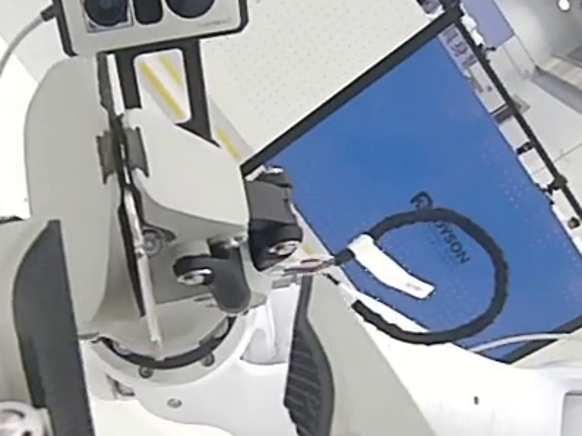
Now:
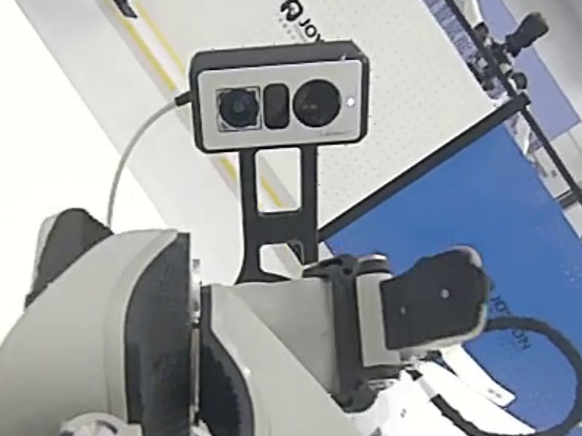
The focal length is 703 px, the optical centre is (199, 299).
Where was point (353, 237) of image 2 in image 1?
[286, 158]
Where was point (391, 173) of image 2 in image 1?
[327, 92]
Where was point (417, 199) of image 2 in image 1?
[354, 119]
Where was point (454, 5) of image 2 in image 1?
out of view
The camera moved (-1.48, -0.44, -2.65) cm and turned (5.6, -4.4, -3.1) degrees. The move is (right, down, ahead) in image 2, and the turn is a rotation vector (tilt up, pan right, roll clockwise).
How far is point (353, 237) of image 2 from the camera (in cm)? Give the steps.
Match in image 1: (286, 158)
Lens distortion: small
Without the rotation = (286, 158) rotated by (-5.6, 4.4, 3.1) degrees = (345, 233)
Disparity in x = 345 - 353 = -8 px, too small to triangulate
Depth ≈ 315.7 cm
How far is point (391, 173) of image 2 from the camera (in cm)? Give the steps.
Match in image 1: (327, 92)
Lens distortion: small
Without the rotation = (327, 92) rotated by (-5.6, 4.4, 3.1) degrees = (389, 170)
Disparity in y = 170 - 173 = -3 px, too small to triangulate
Depth ≈ 300.2 cm
